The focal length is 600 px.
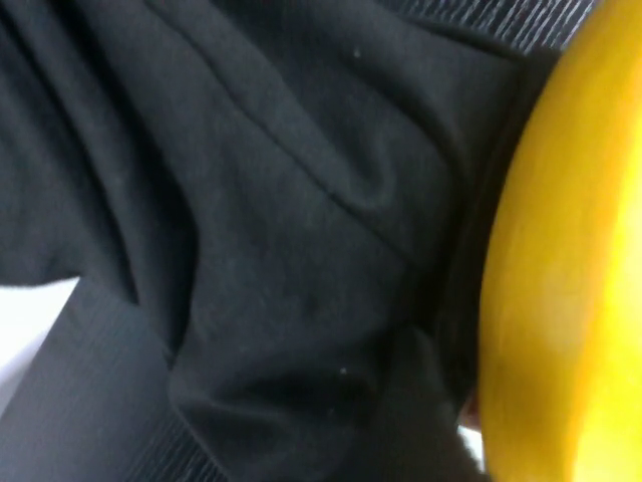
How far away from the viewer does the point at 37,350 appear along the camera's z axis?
0.418 m

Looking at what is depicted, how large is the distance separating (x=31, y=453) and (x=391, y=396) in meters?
0.421

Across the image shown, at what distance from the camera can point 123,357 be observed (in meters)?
0.398

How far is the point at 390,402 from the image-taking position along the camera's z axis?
82mm

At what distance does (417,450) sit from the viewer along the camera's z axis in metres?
0.069

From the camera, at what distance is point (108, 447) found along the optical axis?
1.338ft

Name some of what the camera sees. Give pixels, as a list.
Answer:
- banana [561,281]
- dark sweater [250,202]

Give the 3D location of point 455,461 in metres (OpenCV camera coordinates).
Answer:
(0.015, 0.023, 0.066)

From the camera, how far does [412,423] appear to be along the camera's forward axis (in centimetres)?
7.6

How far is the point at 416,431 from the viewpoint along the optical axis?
7.3 centimetres

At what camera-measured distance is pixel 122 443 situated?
15.92 inches

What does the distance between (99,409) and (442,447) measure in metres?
0.383

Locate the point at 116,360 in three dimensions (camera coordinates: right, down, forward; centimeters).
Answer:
(-13.1, 7.4, 40.0)
